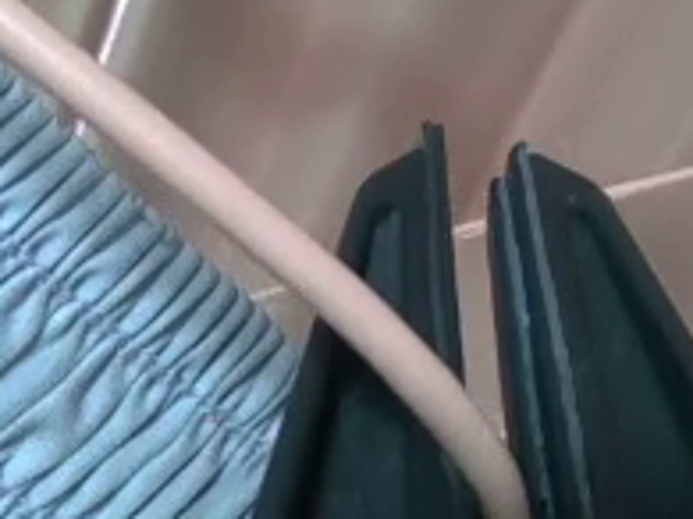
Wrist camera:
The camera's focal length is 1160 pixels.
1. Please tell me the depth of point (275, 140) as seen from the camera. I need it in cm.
About 67.7 cm.
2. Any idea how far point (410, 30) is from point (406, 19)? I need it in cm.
About 0.6 cm.
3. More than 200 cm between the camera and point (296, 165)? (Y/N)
N.
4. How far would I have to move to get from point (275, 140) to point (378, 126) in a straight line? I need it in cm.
About 6.6 cm.
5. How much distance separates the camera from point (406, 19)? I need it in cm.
About 60.6 cm.
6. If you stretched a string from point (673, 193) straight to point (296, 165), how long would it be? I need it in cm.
About 21.7 cm.
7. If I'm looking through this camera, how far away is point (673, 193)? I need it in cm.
About 59.9 cm.
